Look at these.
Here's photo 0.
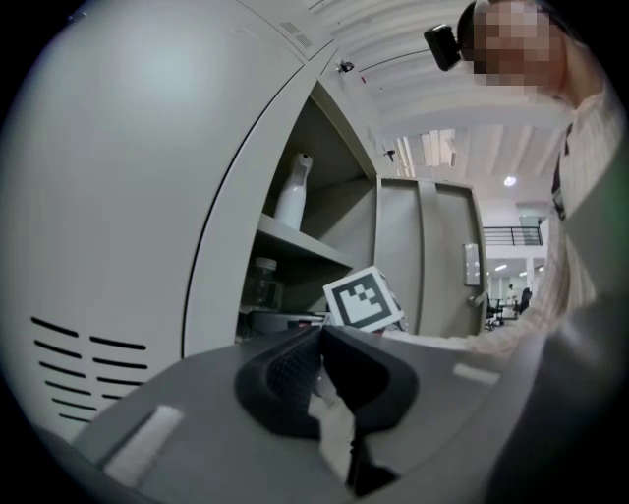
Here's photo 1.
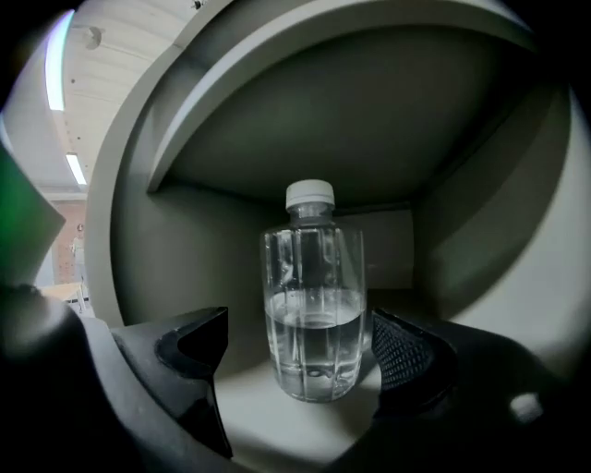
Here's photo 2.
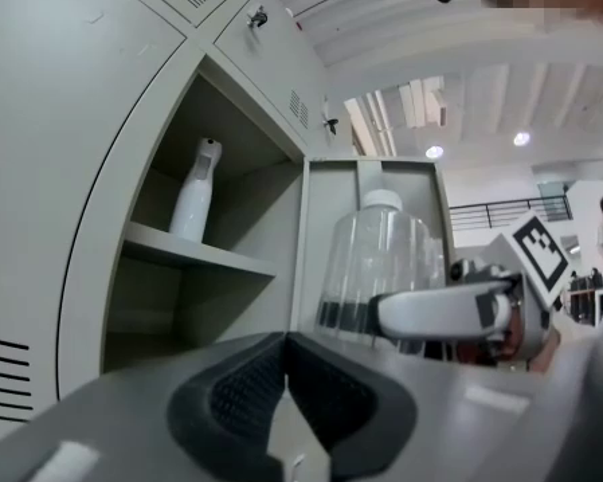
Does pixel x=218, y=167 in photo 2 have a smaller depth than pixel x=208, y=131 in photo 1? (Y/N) N.
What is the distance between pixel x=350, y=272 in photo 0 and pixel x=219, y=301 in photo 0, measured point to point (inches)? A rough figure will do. 11 inches.
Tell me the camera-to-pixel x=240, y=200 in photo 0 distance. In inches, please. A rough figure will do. 3 inches.
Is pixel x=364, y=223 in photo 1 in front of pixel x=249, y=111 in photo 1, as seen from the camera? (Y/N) N.
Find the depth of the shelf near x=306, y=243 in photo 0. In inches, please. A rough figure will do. 8 inches.
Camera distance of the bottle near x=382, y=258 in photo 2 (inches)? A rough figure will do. 5 inches.
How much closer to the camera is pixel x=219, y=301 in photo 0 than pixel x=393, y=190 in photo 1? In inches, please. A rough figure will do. 5 inches.
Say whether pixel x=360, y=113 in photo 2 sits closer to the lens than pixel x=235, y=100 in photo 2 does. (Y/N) N.
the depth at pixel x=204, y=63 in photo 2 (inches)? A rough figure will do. 7 inches.
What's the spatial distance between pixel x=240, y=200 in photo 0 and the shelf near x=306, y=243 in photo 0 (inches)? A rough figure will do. 5 inches.
